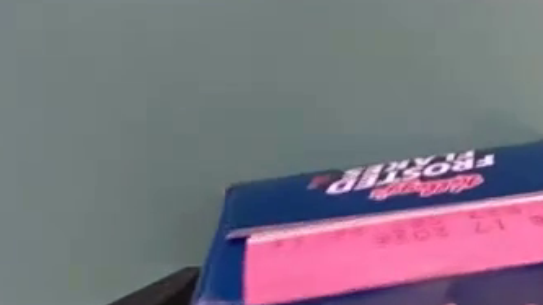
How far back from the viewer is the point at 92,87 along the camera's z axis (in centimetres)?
10.6

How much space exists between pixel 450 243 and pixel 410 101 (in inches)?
1.48

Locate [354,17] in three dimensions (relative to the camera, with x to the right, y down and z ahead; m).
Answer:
(0.016, -0.025, 0.099)

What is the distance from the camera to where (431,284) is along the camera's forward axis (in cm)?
6.9

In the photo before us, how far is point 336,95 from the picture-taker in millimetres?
104

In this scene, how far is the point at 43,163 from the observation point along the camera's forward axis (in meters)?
0.113

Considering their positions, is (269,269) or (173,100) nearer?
(269,269)

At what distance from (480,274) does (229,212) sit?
46 mm

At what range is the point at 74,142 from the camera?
111 mm

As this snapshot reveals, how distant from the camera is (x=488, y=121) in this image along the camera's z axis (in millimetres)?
104

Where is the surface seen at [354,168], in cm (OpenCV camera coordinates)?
(1.7, 0.3, 10.6)

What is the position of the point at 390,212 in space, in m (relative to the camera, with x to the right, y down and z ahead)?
(0.020, 0.010, 0.085)

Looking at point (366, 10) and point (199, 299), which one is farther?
point (366, 10)

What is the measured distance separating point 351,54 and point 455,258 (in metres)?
0.046

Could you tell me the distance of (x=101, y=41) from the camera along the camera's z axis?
0.338 feet

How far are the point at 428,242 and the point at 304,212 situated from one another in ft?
0.076

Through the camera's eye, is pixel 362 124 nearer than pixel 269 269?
No

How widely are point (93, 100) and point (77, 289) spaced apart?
4.5 centimetres

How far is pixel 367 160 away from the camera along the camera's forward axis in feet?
0.358

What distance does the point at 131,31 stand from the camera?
0.335 ft
